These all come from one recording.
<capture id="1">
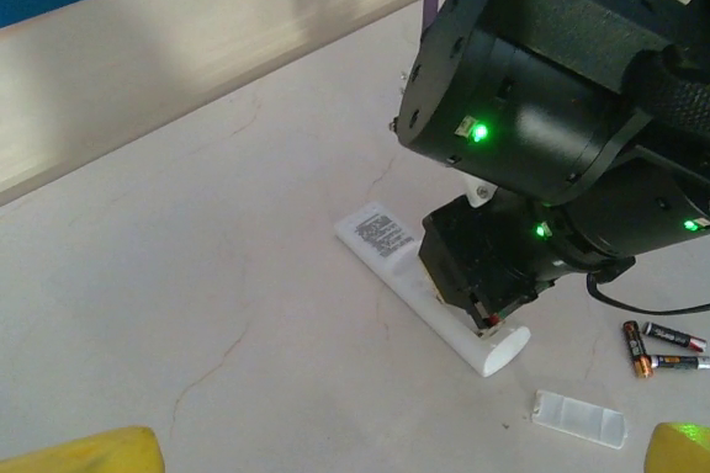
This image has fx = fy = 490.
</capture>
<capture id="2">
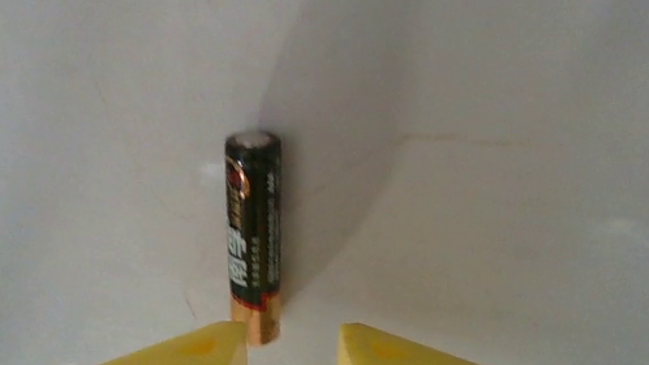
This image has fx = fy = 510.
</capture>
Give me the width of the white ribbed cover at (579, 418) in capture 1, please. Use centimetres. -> 2.3 cm.
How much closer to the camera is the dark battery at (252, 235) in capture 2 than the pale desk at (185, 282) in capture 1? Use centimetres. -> 30.5 cm.
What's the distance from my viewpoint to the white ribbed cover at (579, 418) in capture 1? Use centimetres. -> 32.6 cm.
